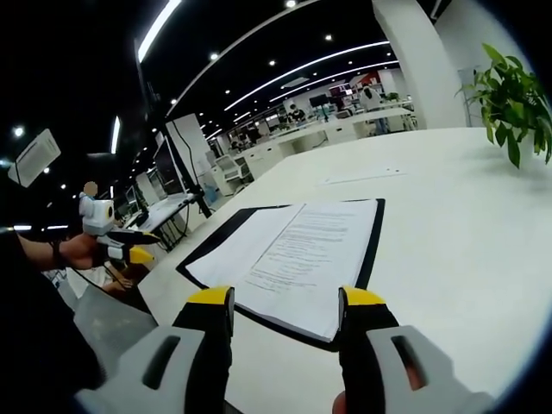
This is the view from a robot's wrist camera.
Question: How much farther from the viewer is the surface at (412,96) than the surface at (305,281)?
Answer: 1.554 m

